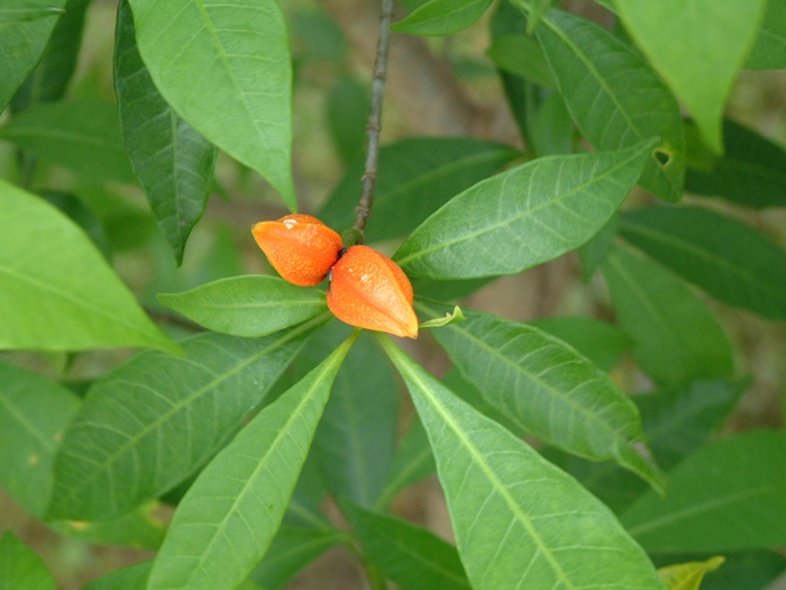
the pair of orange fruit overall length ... 4.9 centimetres
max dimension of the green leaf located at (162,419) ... 9.3 centimetres
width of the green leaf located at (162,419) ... 3.6 centimetres
